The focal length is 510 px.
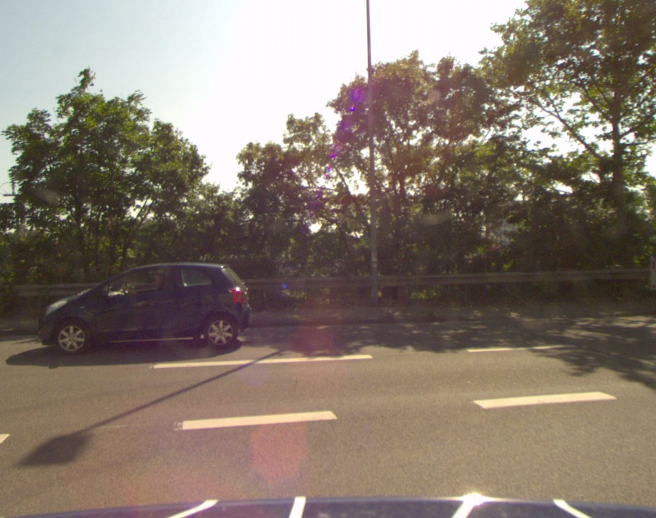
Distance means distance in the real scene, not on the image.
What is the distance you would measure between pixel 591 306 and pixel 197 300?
1117 centimetres

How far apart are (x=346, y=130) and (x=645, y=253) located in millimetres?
10905

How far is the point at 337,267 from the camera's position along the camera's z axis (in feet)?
47.7

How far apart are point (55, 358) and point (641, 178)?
66.6 feet

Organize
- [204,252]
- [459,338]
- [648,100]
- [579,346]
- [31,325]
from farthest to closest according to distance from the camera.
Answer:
[648,100]
[204,252]
[31,325]
[459,338]
[579,346]

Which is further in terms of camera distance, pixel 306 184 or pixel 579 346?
pixel 306 184

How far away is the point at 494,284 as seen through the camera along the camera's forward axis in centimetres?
1514

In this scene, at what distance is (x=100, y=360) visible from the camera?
27.9ft

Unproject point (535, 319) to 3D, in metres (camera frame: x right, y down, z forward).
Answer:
(5.09, 1.49, 12.91)

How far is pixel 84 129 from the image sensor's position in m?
13.4

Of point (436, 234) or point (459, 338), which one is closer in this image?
point (459, 338)

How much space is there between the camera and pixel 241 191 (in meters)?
15.4

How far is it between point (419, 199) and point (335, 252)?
447 centimetres

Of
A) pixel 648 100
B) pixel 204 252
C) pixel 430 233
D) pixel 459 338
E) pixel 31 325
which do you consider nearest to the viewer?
pixel 459 338

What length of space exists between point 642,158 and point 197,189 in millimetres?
16097

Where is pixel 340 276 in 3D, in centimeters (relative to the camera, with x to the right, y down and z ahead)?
(31, 49, 1468)

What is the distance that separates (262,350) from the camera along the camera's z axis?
30.3ft

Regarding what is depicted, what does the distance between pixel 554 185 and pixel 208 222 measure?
13211 millimetres

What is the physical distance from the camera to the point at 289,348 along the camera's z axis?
9.32 meters

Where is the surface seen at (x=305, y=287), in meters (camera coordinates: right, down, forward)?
(-0.69, 0.79, 14.20)

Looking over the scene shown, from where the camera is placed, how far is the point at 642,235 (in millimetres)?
16281

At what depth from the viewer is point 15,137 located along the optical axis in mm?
13733

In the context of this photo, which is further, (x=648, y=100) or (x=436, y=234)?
(x=648, y=100)
